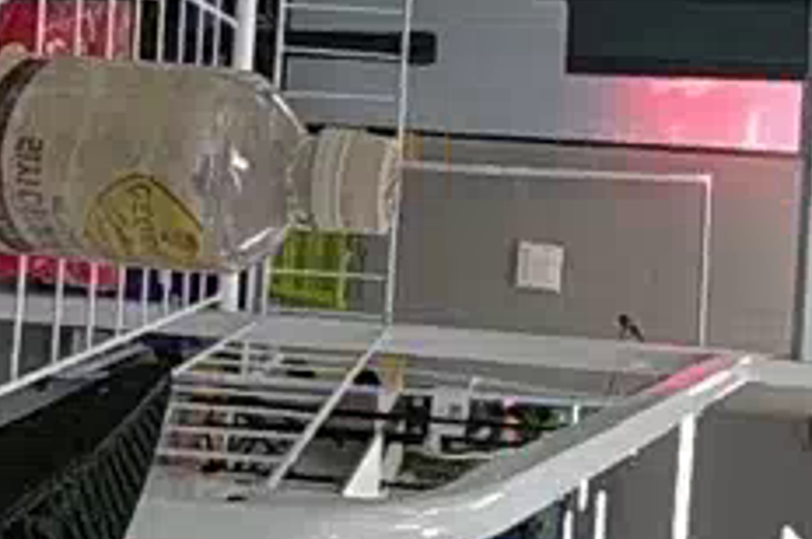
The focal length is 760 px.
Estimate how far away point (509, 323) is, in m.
2.073
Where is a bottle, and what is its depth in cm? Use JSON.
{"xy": [131, 162], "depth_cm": 20.2}
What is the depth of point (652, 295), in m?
2.041
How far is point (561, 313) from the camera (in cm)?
206.1
